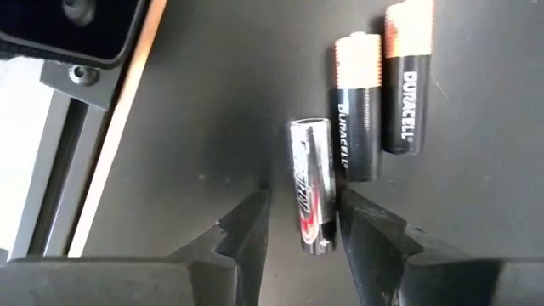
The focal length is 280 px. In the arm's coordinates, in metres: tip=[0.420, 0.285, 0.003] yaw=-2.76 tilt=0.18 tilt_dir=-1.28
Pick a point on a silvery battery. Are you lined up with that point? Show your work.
Silvery battery: at (310, 200)
Spot straight below the gripper: (299, 201)
Error right in the picture ≈ 0.002 m
Error up in the picture ≈ 0.003 m
Picture right, in the arm's axes = (cos(yaw), sin(yaw)) = (cos(-2.76), sin(-2.76)) = (-0.928, -0.372)
Picture up, in the arm's axes = (-sin(yaw), cos(yaw)) = (0.372, -0.928)
Move = error right × picture right + error up × picture up = 0.002 × (-0.928, -0.372) + 0.003 × (0.372, -0.928) = (-0.001, -0.004) m
Target = tip + move = (0.420, 0.285) + (-0.001, -0.004) = (0.419, 0.281) m
Distance to move = √((-0.001)² + (-0.004)²) = 0.004 m
Lined up (within 0.02 m)? 0.004 < 0.02, so yes
